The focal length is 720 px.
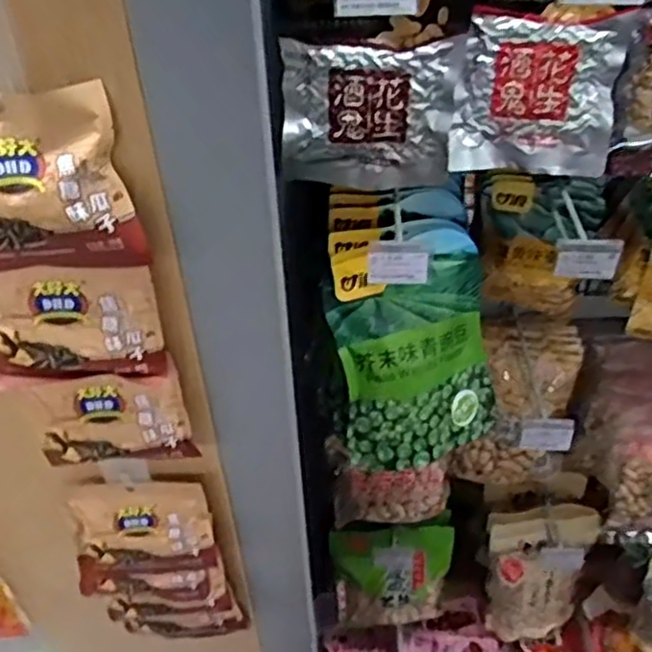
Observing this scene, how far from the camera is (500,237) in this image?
2.732 feet

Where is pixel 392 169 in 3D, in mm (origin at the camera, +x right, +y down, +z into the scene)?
(65, -151, 683)

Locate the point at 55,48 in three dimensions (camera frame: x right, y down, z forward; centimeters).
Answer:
(-13.2, -13.6, 34.5)

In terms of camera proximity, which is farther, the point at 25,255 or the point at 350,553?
the point at 350,553

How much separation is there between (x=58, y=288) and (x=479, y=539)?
42.97 inches

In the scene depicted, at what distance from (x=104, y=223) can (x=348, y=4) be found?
0.243m

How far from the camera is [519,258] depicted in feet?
2.807

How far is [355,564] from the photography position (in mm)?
1163

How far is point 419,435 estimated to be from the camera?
0.759 metres

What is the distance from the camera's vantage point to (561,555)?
1073 mm

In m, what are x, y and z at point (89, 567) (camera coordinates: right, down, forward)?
(-0.203, 0.208, 0.641)

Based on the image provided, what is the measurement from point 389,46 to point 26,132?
0.339 m

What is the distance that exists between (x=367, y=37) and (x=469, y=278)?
27.3cm

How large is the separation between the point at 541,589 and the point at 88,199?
108.8 cm

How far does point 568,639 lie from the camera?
1287 millimetres

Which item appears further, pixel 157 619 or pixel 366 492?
pixel 366 492

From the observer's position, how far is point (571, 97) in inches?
26.24

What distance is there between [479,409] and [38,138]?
1.855 ft

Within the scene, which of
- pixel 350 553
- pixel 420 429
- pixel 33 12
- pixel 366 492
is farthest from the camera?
pixel 350 553

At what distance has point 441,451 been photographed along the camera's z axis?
781 millimetres

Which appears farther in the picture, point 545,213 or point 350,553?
point 350,553

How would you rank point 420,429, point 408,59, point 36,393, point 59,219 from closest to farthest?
1. point 59,219
2. point 36,393
3. point 408,59
4. point 420,429

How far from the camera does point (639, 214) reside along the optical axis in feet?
2.557
